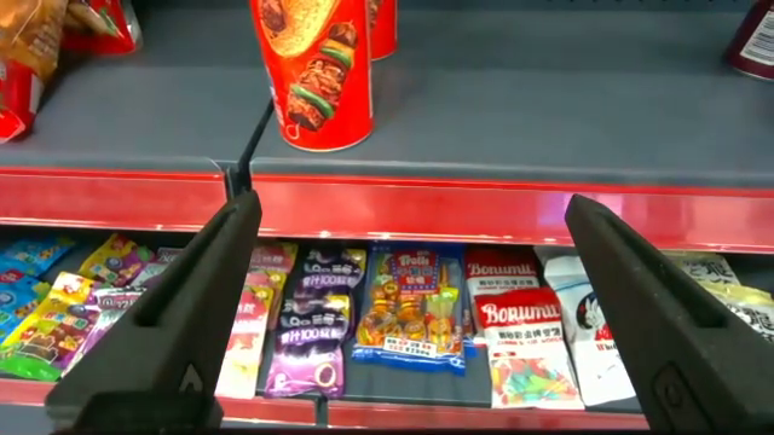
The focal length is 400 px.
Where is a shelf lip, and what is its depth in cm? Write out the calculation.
Pixel: (364, 207)
Opposite edges: (512, 243), (514, 181)
Size in the image = sqrt((514 - 512)**2 + (243 - 181)**2) = 62 px
Real size ~ 3.9 cm
Distance from the camera = focal length * real size / size in the image = 400 * 3.9 / 62 = 25.2 cm
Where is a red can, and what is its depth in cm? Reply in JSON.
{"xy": [380, 24], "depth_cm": 33.1}
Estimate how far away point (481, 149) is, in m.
0.258
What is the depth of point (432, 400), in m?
0.542
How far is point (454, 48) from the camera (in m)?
0.371
